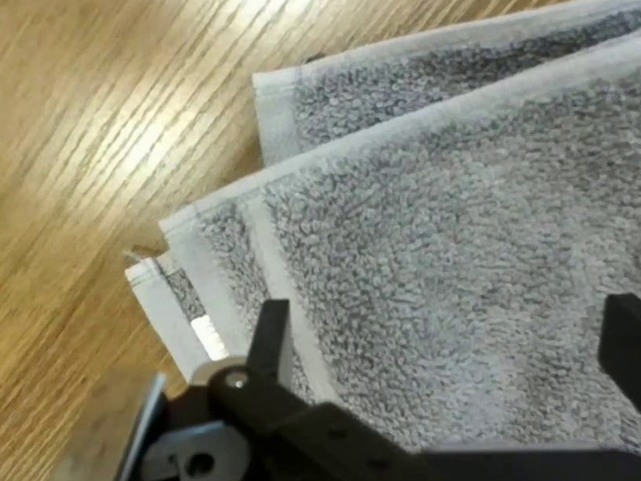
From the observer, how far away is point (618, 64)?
16.2 centimetres

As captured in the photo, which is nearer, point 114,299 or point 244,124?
point 244,124

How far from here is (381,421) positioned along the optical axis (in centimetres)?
20.0

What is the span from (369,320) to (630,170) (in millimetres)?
93

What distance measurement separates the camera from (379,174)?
182 millimetres

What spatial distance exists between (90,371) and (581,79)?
0.203m

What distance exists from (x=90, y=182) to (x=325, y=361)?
105 millimetres

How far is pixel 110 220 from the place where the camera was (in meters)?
0.214

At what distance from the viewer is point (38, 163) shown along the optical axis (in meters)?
0.213

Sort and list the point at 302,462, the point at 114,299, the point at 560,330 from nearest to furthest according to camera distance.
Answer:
the point at 302,462 → the point at 560,330 → the point at 114,299

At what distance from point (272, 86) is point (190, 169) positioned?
42 millimetres

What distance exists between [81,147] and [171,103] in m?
0.037

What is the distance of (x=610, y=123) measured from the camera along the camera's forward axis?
0.164m

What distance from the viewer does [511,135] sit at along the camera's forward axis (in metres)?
0.172

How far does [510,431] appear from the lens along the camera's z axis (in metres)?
0.194

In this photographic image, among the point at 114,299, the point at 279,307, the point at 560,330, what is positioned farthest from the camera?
the point at 114,299

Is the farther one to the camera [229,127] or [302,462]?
[229,127]

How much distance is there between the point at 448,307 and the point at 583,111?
0.073 meters

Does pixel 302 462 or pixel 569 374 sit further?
pixel 569 374

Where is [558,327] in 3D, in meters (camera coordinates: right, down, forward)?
(0.077, 0.028, 0.183)

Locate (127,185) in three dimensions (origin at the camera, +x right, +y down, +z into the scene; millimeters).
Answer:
(-68, -19, 209)

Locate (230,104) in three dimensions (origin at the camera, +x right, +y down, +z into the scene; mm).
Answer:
(-30, -45, 196)

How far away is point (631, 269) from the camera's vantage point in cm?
17.3
